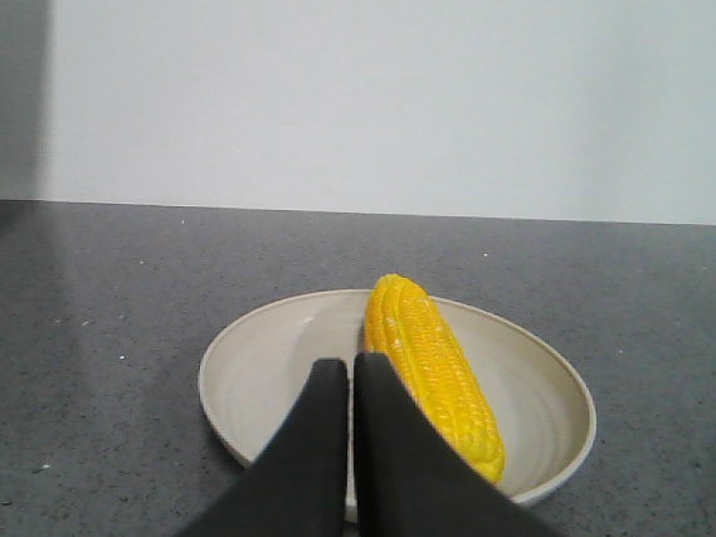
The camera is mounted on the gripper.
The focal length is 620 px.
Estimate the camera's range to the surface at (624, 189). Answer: ~70.9 centimeters.
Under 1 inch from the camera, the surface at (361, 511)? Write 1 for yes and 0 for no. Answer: 0
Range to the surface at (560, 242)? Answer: ~62.7 centimeters.
